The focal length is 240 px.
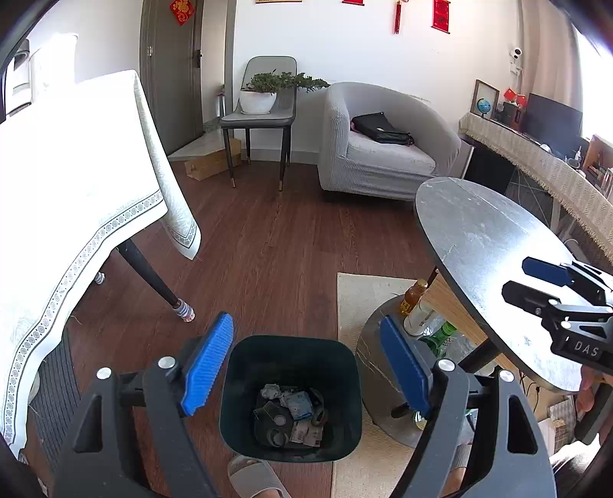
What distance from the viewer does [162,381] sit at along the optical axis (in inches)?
2.38

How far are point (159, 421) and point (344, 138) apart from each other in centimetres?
110.4

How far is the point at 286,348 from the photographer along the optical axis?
1.383 ft

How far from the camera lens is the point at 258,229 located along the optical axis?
1075mm

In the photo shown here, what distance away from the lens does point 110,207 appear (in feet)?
0.91

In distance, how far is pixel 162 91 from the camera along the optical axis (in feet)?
4.83

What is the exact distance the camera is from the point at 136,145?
286mm

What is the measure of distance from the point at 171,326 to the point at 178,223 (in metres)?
0.42

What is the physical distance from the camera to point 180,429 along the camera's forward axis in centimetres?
4.5

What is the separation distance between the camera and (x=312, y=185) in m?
1.44

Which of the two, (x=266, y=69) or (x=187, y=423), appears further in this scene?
(x=266, y=69)

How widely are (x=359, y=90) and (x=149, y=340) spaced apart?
65.25 inches

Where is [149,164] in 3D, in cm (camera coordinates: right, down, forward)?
(-27.1, -15.6, 32.7)

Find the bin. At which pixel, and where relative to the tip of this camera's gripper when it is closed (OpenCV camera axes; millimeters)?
[238,383], offset (-128, 217, 265)

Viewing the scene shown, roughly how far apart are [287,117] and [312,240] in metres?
0.69

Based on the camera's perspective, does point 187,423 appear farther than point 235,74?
No

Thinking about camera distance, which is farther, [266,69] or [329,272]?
[266,69]

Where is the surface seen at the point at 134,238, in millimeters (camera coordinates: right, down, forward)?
(-866, -77, 974)
